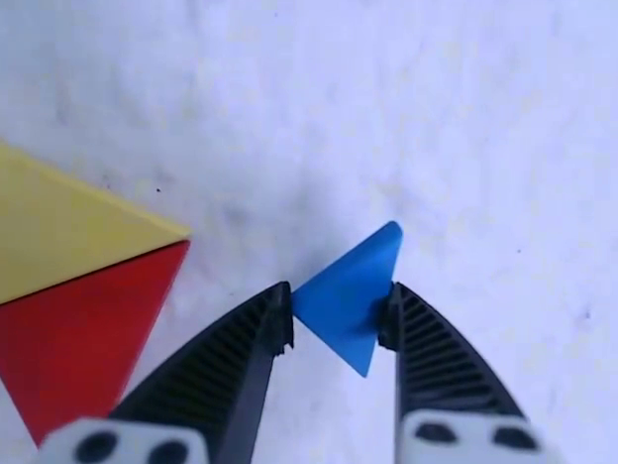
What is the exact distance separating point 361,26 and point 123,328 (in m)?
0.115

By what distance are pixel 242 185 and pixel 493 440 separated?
0.095m

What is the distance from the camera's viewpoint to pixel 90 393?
0.463 ft

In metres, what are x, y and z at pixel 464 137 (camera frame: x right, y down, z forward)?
(0.047, -0.029, 0.135)

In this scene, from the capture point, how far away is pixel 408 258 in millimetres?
142

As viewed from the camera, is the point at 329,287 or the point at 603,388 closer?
the point at 329,287

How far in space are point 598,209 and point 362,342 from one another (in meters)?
0.085

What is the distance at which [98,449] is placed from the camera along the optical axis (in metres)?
0.073

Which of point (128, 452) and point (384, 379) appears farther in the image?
point (384, 379)

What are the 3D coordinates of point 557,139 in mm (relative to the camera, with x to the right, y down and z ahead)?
(76, -28, 135)

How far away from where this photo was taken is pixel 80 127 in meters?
0.134

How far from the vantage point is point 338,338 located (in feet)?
0.420

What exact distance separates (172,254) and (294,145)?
0.049 metres

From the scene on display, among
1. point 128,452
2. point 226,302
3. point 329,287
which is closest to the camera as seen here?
point 128,452

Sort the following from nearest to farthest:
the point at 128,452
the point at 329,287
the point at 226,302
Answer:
the point at 128,452 → the point at 329,287 → the point at 226,302

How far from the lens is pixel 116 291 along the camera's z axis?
0.448ft

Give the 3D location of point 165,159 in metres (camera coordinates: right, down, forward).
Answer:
(-0.043, -0.022, 0.136)

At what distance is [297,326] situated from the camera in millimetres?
145

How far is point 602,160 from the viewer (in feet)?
0.447

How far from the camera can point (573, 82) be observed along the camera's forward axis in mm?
132

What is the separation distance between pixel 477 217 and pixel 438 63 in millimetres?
48

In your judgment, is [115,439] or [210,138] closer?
[115,439]

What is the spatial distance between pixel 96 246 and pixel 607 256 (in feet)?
0.521
